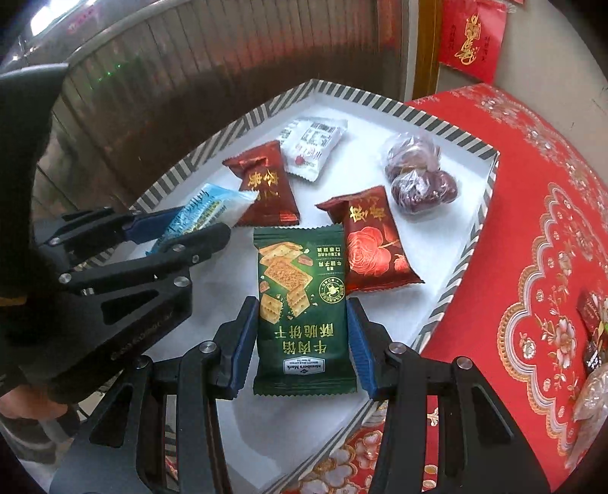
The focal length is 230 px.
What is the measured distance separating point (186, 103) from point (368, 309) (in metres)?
0.376

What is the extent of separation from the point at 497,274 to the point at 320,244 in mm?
141

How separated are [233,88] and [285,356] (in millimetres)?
392

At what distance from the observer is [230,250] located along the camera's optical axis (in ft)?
0.549

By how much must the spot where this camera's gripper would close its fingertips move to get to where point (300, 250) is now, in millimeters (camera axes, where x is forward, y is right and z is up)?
(2, -2, 36)

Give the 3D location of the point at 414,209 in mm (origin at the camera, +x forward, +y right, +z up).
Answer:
(145, 77, 26)

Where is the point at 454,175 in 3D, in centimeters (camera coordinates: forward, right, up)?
(17.4, 14.1, 6.7)

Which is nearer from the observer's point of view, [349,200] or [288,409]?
[288,409]

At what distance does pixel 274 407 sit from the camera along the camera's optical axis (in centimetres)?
11.3

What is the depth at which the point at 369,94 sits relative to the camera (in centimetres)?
19.8

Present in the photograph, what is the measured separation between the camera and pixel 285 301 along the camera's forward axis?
0.389 feet

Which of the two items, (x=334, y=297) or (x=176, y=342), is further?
(x=176, y=342)

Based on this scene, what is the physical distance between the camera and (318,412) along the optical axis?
10.9cm

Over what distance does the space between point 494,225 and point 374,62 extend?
1.613ft

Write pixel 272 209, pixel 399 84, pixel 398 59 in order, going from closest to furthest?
pixel 272 209 < pixel 398 59 < pixel 399 84

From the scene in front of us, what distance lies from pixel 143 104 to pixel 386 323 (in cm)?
40.1

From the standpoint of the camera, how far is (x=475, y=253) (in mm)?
142

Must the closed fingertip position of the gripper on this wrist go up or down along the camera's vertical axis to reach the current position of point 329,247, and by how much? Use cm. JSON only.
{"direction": "up", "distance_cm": 3.7}

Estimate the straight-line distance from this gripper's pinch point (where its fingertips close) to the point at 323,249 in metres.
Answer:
0.038

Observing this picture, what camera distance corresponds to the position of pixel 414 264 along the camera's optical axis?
143mm

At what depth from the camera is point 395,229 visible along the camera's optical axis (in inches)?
5.34

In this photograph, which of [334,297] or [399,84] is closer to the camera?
[334,297]

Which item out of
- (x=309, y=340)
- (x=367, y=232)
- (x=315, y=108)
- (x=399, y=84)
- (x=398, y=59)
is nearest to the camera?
(x=309, y=340)

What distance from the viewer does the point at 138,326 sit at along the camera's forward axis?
64 millimetres

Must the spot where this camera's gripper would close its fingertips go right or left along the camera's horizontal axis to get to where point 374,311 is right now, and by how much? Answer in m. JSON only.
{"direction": "right", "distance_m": 0.043}

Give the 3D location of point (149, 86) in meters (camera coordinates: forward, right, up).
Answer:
(0.225, -0.222, 0.236)

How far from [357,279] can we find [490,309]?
0.346 ft
